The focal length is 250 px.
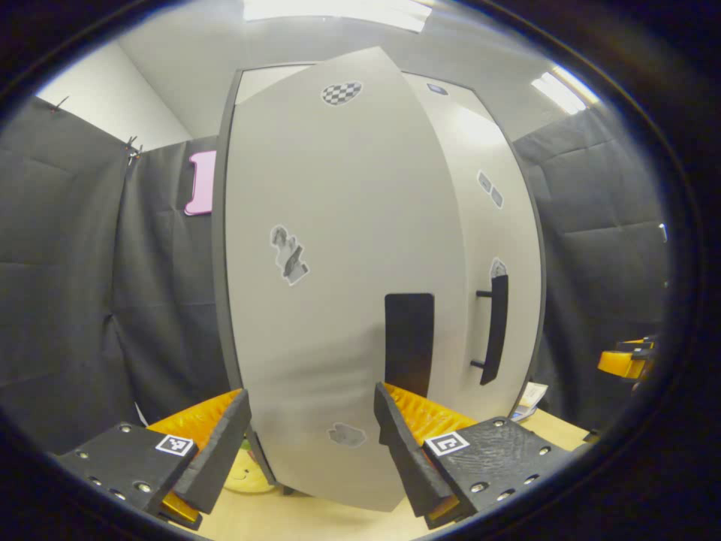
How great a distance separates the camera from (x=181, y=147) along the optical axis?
738 mm

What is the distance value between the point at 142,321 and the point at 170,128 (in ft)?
7.33

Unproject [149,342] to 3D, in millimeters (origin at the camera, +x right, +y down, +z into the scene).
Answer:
(-770, 314, 596)

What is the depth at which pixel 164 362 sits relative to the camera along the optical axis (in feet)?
2.01

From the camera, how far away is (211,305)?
72.5 cm

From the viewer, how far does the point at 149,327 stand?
23.95 inches

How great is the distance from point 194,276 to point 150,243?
0.854 feet

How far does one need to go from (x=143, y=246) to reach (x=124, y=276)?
158mm

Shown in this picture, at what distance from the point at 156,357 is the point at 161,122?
2.31 meters

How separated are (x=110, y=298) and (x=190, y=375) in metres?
0.48

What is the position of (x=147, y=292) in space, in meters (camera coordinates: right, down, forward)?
(-0.778, 0.095, 0.626)

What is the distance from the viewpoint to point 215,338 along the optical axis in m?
0.71

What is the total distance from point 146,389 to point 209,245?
2.426 feet

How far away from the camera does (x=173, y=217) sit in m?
0.71

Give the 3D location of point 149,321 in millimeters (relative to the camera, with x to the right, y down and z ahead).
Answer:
(-765, 223, 612)

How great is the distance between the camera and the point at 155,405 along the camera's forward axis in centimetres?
54.4

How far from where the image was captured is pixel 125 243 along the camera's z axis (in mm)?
600

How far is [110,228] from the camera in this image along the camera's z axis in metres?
0.54
